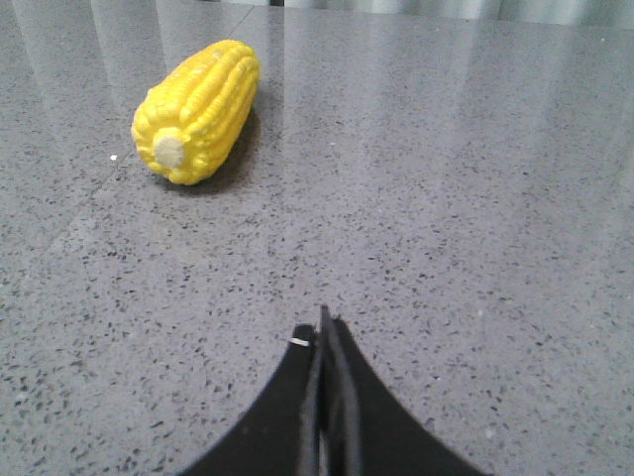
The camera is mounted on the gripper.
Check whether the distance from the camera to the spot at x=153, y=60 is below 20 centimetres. no
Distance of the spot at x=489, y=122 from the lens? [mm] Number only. 355
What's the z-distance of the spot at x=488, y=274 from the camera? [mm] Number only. 216
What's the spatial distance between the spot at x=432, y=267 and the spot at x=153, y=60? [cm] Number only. 33.9
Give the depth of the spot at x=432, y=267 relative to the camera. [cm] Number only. 21.9
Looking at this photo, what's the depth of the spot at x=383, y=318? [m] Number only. 0.191
